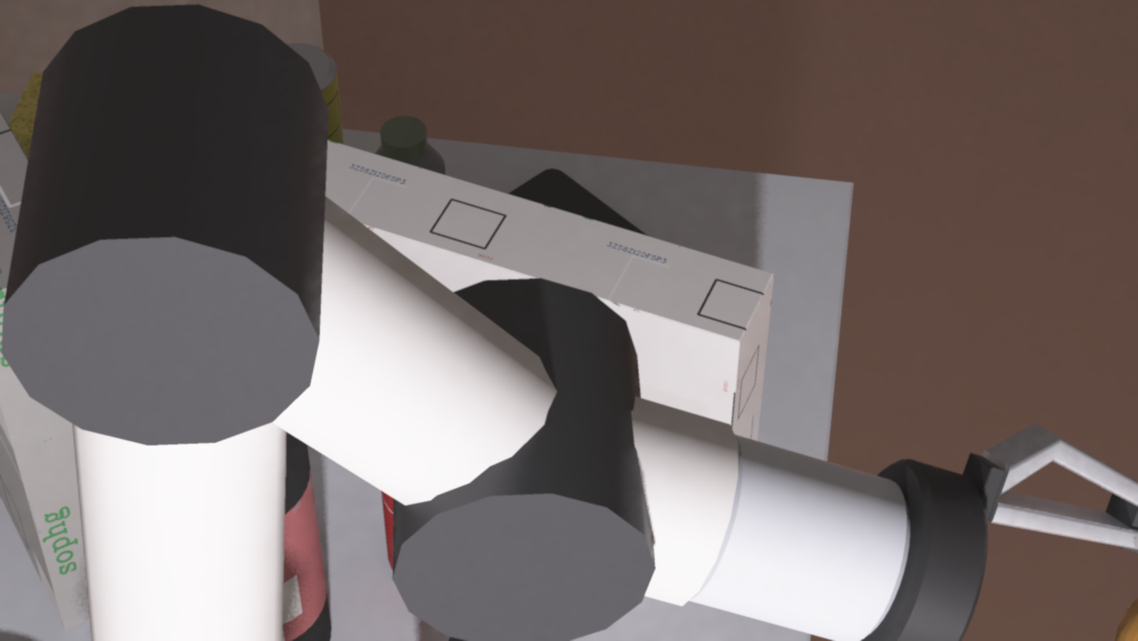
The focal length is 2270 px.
Question: What is the distance between point [220, 429] and point [48, 30], measured point to point in cm? Leave out the unit.
Answer: 191

Question: what is distance of point [292, 541] to the camera
[cm] Leave out the unit.
Answer: 122

Question: Can you tell how far point [48, 30] is from the camera in cm? Leave out the unit.
Answer: 249

Question: How much further from the lens than point [514, 570] is point [81, 572] in cm? Leave out the unit.
Answer: 52

